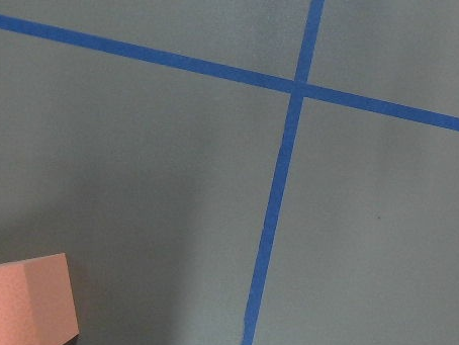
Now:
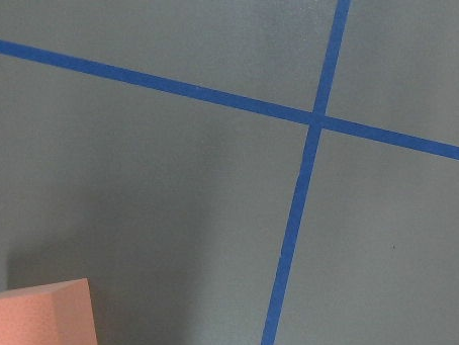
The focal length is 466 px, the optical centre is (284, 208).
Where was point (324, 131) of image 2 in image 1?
[306, 99]
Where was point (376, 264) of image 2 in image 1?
[361, 236]
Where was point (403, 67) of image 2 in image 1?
[387, 33]
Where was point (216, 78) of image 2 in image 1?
[194, 46]
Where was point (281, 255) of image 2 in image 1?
[264, 227]
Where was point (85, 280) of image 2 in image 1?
[62, 255]
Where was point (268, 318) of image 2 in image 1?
[251, 291]
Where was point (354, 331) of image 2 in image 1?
[339, 304]
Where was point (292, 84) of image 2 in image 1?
[273, 51]
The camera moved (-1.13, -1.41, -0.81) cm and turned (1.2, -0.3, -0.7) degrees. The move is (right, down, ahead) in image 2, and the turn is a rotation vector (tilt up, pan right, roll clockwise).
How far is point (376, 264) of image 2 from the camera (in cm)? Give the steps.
Match in image 1: (361, 236)
Lens distortion: small
Corrected for the turn = (361, 236) rotated by (-1.2, 0.3, 0.7) degrees = (363, 247)
Shift in y = 247 - 264 = -17 px
Pixels from centre = 247 - 208 = 39 px
Depth = (focal length × move down - pixels from centre × move ahead) / shift = (466 × (-1.41) - 39 × (-0.81)) / (-17) = (-657.06 - (-31.59)) / (-17) = -625.47 / (-17) = 36.8 cm
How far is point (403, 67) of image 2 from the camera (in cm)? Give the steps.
Match in image 1: (387, 33)
Lens distortion: small
Corrected for the turn = (387, 33) rotated by (-1.2, 0.3, 0.7) degrees = (391, 45)
Shift in y = 45 - 67 = -22 px
Pixels from centre = 45 - 208 = -163 px
Depth = (focal length × move down - pixels from centre × move ahead) / shift = (466 × (-1.41) - (-163) × (-0.81)) / (-22) = (-657.06 - 132.03) / (-22) = -789.09 / (-22) = 35.9 cm
